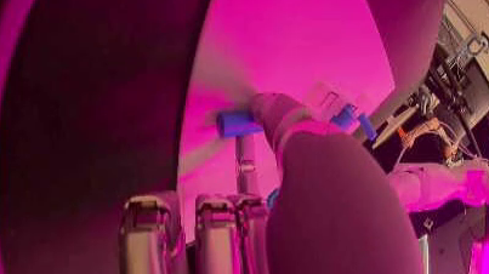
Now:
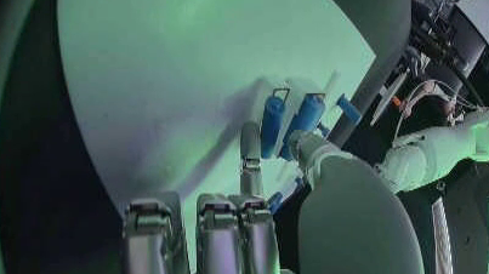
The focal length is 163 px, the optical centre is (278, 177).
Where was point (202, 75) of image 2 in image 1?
[290, 59]
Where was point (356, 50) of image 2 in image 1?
[383, 77]
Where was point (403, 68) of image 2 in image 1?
[413, 103]
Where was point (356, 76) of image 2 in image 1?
[376, 99]
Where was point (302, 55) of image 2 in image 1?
[349, 70]
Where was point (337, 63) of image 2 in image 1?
[367, 84]
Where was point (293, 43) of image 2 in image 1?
[347, 60]
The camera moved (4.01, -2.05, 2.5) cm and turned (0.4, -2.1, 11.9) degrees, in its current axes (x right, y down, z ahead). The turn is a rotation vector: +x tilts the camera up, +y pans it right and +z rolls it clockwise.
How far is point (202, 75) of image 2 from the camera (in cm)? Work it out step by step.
Match in image 1: (290, 59)
Lens distortion: too large to triangulate
Depth by eye ≈ 7.7 cm
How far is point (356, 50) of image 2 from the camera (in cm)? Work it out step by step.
Match in image 1: (383, 77)
Lens distortion: too large to triangulate
Depth by eye ≈ 18.4 cm
